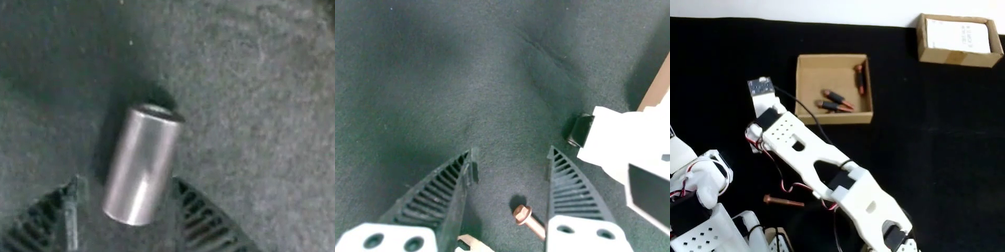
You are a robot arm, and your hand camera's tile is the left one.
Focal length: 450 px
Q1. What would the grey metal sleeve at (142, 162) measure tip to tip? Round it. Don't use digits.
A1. four centimetres

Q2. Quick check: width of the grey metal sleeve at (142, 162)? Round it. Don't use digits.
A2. two centimetres

